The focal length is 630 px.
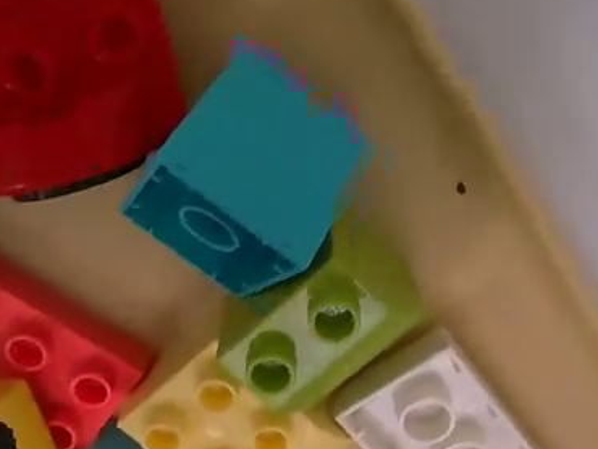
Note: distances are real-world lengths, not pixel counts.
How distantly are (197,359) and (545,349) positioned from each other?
0.276 feet

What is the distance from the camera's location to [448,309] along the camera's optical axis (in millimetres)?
150

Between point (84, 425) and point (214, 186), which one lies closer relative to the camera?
point (214, 186)

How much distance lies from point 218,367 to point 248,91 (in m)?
0.057

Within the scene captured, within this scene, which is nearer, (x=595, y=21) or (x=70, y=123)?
(x=70, y=123)

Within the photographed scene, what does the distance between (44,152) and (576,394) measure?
136 millimetres

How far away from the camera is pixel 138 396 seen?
14.2cm

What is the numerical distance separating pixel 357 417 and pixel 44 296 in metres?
0.077

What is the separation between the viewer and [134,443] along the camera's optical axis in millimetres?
156

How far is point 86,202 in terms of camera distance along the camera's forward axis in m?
0.142

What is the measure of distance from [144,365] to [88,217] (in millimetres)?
37

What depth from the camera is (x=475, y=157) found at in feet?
0.446

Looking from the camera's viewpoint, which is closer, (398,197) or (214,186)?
(214,186)

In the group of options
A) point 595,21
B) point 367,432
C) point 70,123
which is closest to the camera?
point 70,123

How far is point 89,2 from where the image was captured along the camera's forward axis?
0.346 feet

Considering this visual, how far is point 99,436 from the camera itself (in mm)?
154

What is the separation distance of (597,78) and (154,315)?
4.44 inches

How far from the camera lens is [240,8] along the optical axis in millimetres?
127

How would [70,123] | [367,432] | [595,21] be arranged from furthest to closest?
[367,432] → [595,21] → [70,123]

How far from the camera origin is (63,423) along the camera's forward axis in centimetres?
14.6

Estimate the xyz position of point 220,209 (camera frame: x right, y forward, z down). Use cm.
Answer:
(-1.4, 11.5, -0.3)

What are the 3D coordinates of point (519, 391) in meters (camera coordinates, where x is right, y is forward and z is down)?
(0.056, 0.157, 0.042)

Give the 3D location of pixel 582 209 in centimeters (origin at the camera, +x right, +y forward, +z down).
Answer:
(6.5, 14.1, -0.3)
